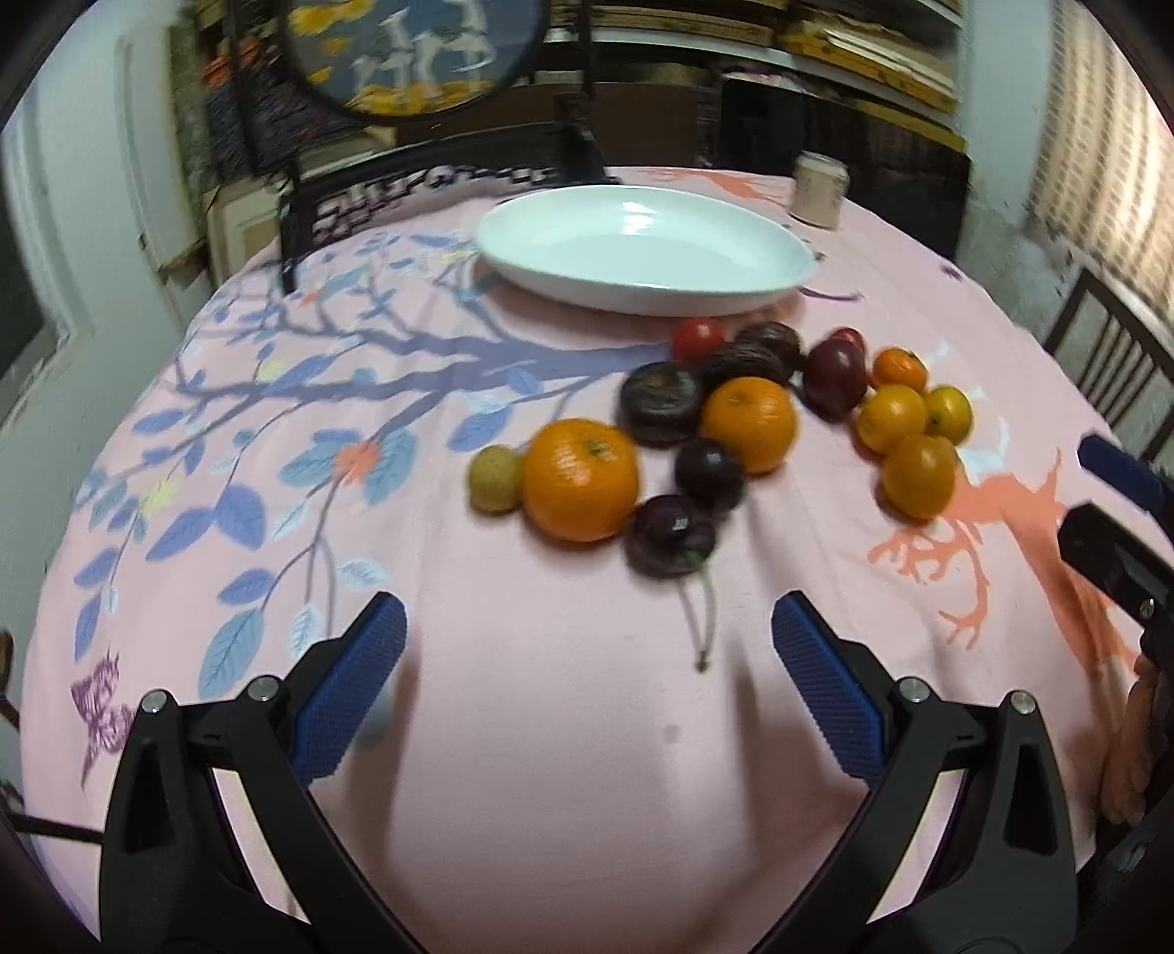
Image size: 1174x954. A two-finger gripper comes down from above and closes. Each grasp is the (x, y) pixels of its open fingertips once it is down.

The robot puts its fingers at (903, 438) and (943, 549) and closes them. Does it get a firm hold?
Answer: No

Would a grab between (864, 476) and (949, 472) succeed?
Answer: Yes

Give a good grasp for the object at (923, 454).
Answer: [[848, 496], [969, 478]]

